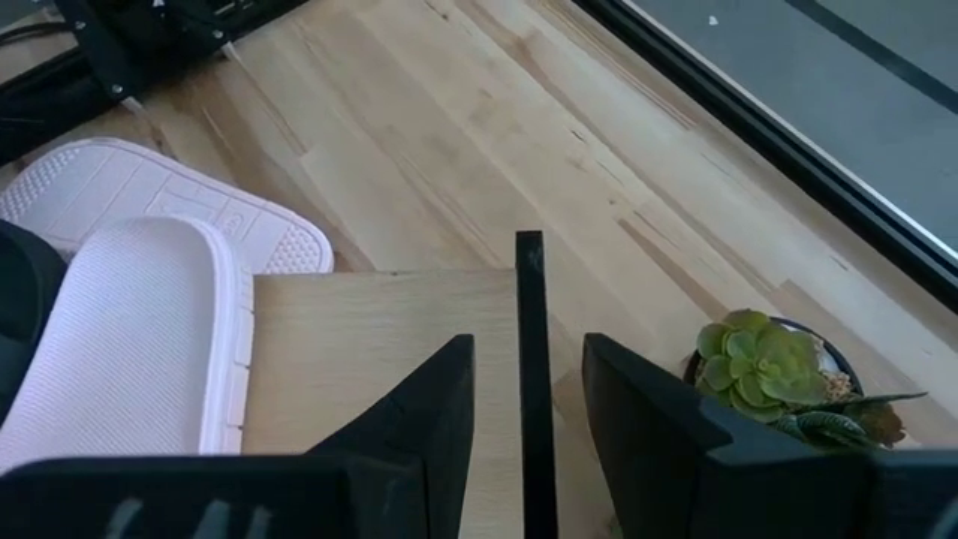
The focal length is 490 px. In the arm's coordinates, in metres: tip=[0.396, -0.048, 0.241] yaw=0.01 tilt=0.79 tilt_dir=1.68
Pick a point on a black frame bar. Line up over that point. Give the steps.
Black frame bar: pixel (532, 360)
Where the gripper would land: (535, 402)
Gap right in the image ≈ -0.001 m
Gap up in the image ≈ 0.015 m
Image right, in the arm's axes = (cos(yaw), sin(yaw)) = (cos(0.01), sin(0.01)) = (1.000, 0.010)
Image up, in the arm's axes = (-sin(yaw), cos(yaw)) = (-0.010, 1.000)
Move = gap right × image right + gap up × image up = -0.001 × (1.000, 0.010) + 0.015 × (-0.010, 1.000) = (-0.001, 0.015) m
New position = tip + move = (0.396, -0.048) + (-0.001, 0.015) = (0.395, -0.033) m
Distance to move = √((-0.001)² + 0.015²) = 0.015 m
Lined up already (within 0.02 m)? 0.015 < 0.02, so yes
